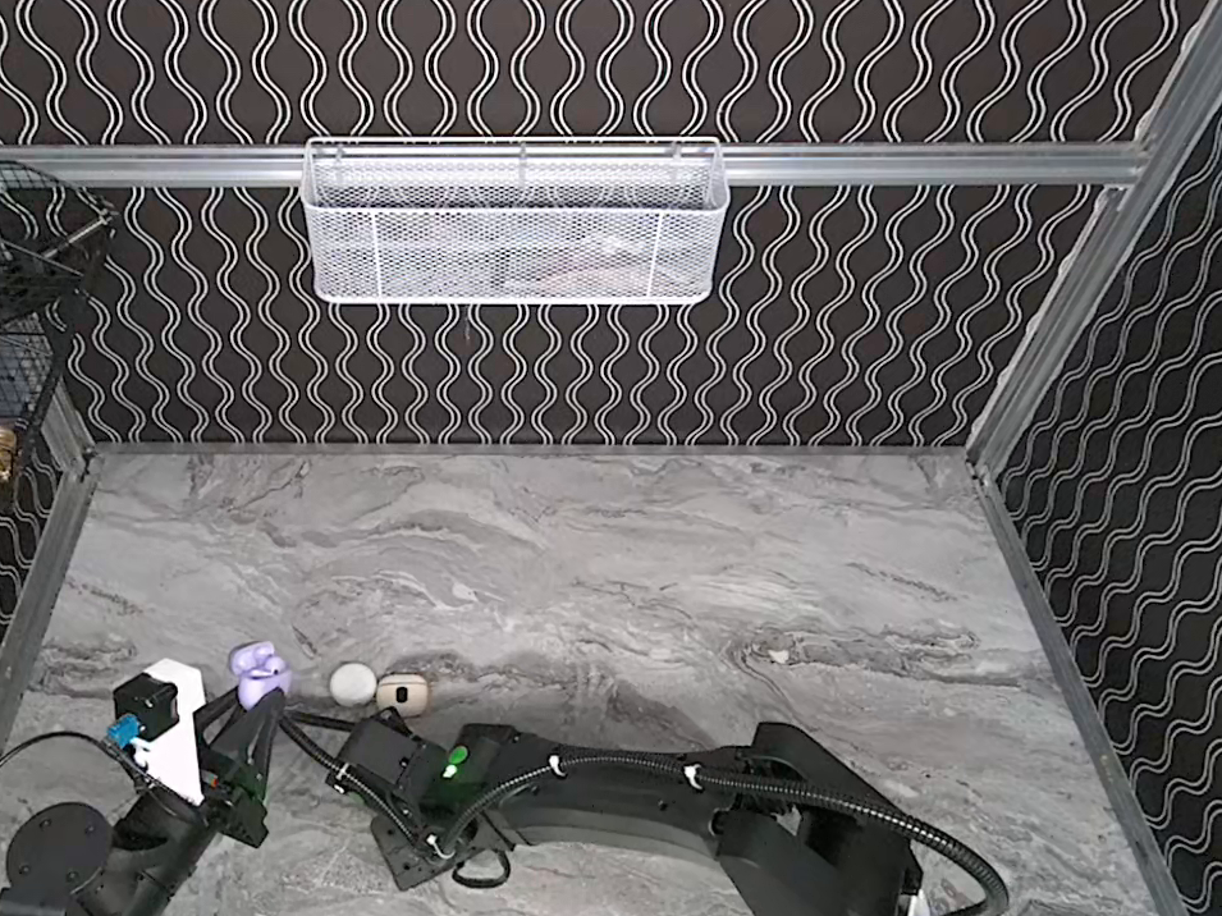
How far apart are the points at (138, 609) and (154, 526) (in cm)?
12.5
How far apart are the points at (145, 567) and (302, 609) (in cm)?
19.7
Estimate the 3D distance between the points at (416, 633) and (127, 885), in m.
0.528
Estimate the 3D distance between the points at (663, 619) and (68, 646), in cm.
65.7
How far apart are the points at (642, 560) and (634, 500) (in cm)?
9.4
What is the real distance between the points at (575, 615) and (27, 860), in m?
0.661
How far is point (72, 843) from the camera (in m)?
0.535
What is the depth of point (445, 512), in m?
1.170
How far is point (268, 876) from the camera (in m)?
0.889
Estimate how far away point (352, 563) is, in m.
1.122
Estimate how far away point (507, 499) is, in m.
1.183
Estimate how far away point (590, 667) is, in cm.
103.1
